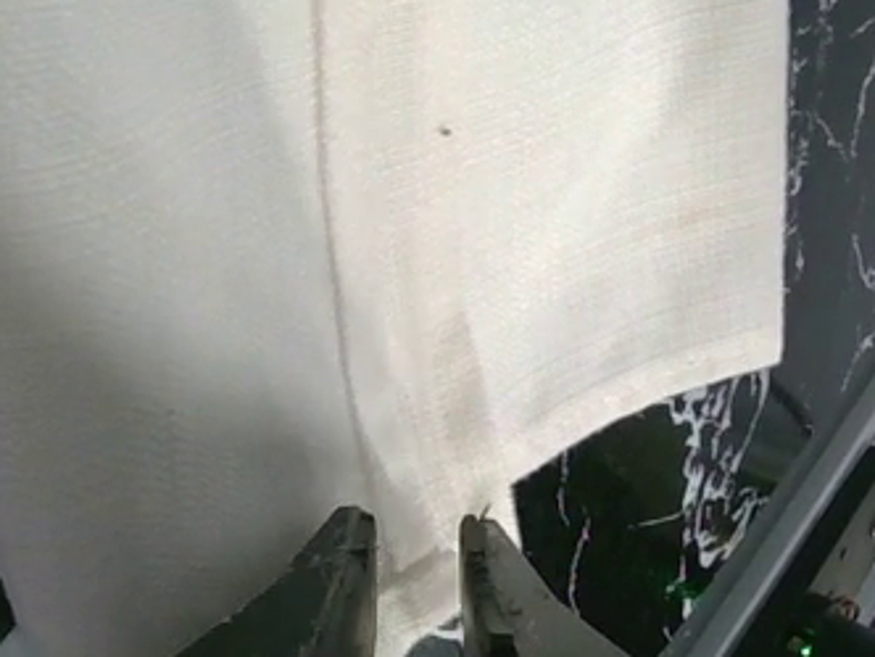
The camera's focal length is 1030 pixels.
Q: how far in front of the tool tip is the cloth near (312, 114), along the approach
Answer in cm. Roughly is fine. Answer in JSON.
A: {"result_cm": 3}
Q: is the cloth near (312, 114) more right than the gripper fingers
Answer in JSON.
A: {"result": false}
